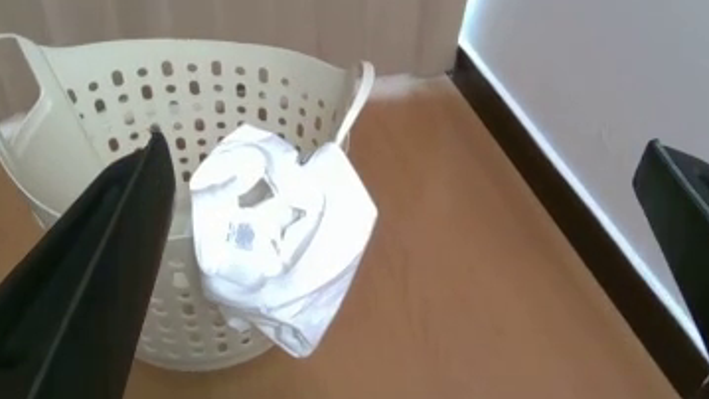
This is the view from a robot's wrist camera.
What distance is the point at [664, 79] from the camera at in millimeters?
Approx. 837 mm
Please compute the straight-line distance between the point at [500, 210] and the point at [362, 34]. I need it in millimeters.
Approx. 456 mm
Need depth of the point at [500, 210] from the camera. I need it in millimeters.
Approx. 1127 mm
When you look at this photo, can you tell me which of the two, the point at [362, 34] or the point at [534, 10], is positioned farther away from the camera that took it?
The point at [362, 34]
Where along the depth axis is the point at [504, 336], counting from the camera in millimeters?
Approx. 937 mm
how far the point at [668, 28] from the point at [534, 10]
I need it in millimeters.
Approx. 301 mm
